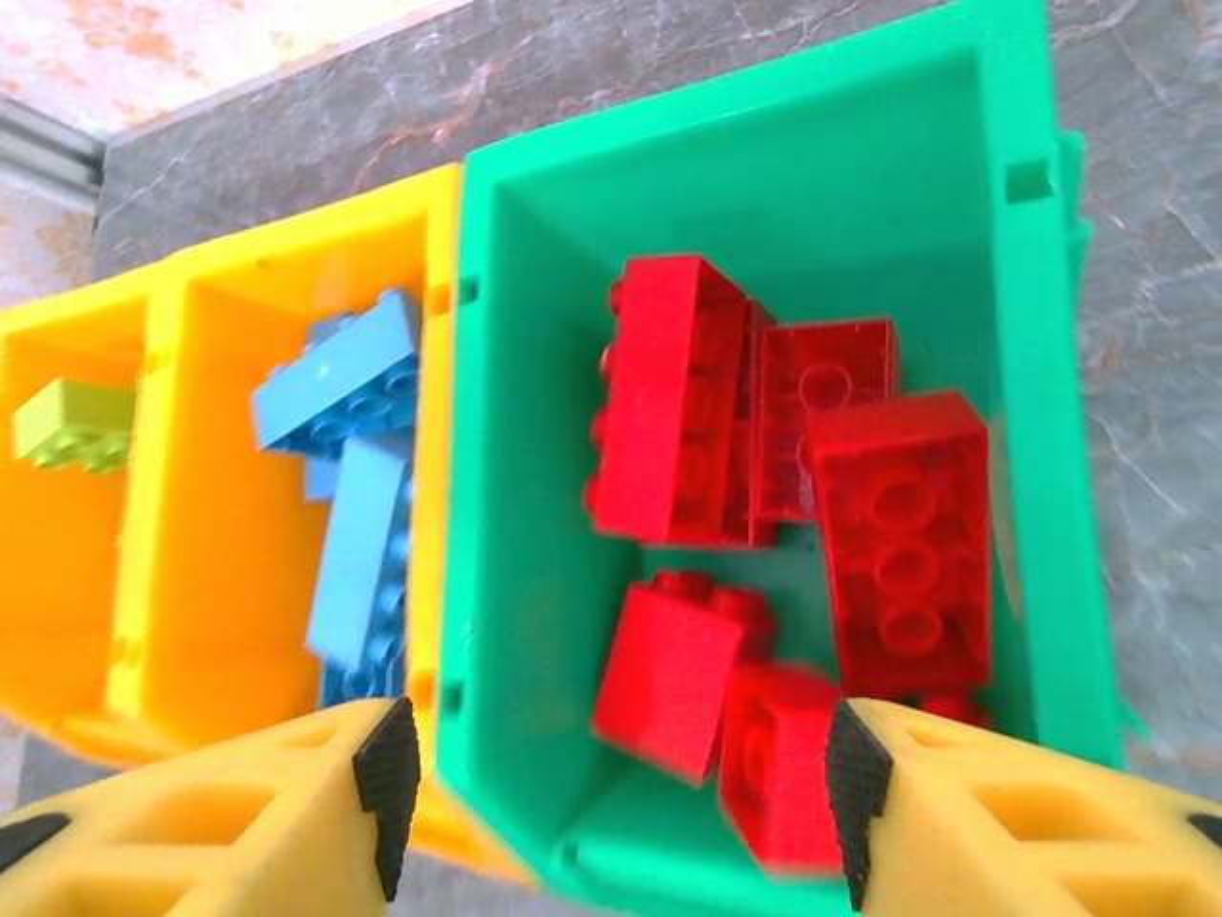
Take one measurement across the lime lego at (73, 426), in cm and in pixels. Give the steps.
Real size: about 3.0 cm
Endpoints: (70, 464), (77, 382)
Apparent size = sqrt((77 - 70)^2 + (464 - 382)^2) = 82 px
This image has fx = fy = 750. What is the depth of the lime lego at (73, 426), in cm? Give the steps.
Distance from the camera = focal length * real size / apparent size = 750 * 3.0 / 82 = 27.4 cm
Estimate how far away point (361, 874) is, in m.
0.07
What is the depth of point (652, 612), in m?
0.18
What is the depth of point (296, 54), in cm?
37.3
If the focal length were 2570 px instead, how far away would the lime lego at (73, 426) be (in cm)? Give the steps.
Distance from the camera = focal length * real size / apparent size = 2570 * 3.0 / 82 = 94.0 cm
